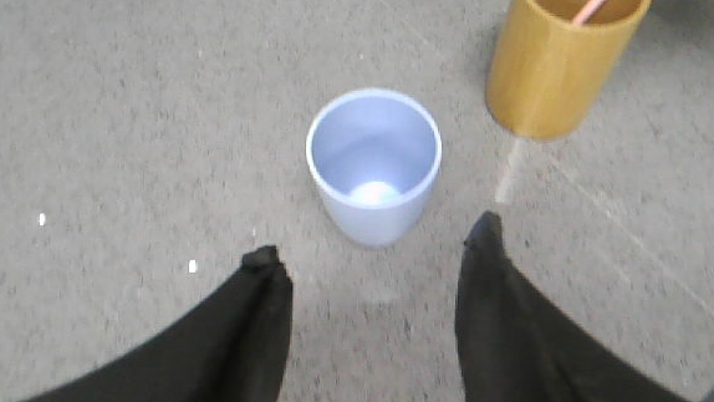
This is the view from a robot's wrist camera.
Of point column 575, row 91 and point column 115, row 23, point column 115, row 23 is lower.
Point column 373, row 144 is 5.3 cm above the tabletop.
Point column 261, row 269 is 30.7 cm above the tabletop.
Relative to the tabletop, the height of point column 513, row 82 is 5.7 cm.
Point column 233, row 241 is 0.0 cm above the tabletop.
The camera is 41.0 cm above the tabletop.
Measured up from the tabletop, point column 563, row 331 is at 32.0 cm.
